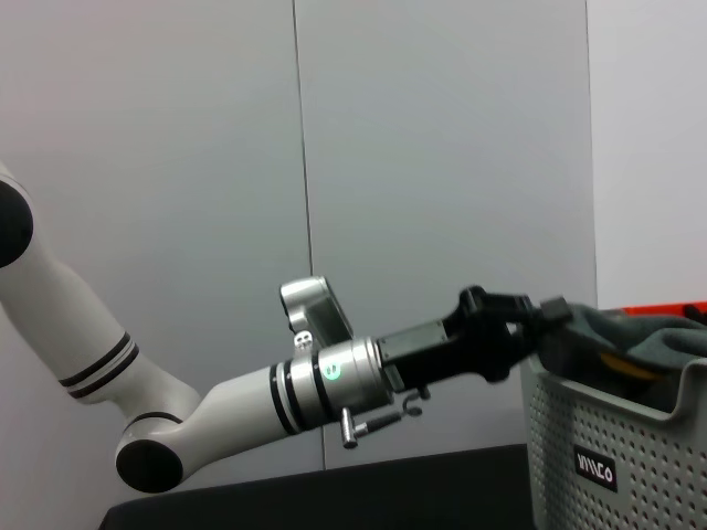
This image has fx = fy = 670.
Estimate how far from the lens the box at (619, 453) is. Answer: The depth is 42.4 centimetres.
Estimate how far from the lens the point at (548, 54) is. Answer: The depth is 90.2 centimetres.
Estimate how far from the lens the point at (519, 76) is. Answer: The depth is 89.6 centimetres.
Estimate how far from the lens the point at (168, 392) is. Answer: The depth is 52.6 centimetres.
